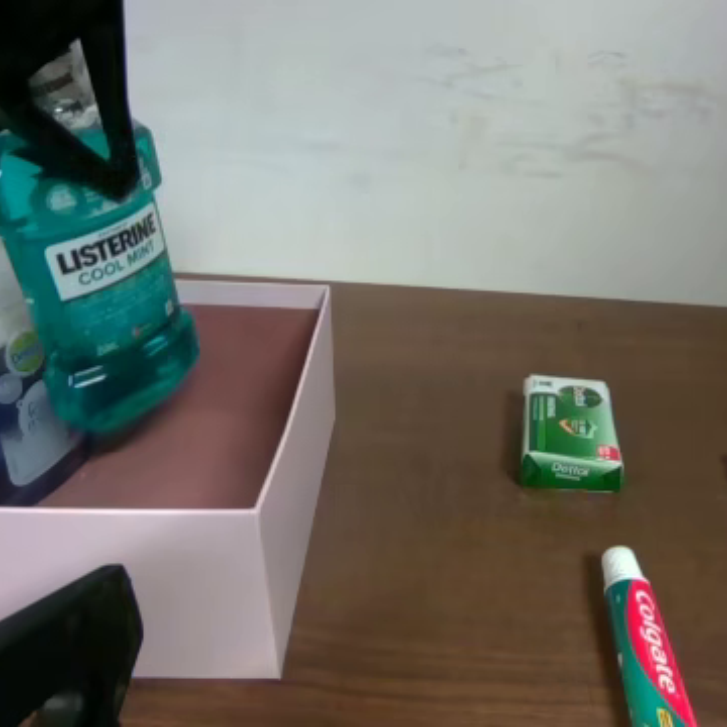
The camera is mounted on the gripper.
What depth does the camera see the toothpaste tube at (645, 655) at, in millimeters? 263 millimeters.
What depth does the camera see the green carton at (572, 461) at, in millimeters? 365 millimeters.
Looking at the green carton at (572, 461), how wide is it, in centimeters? 5 centimeters.
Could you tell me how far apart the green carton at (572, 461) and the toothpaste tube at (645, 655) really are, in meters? 0.12 meters.
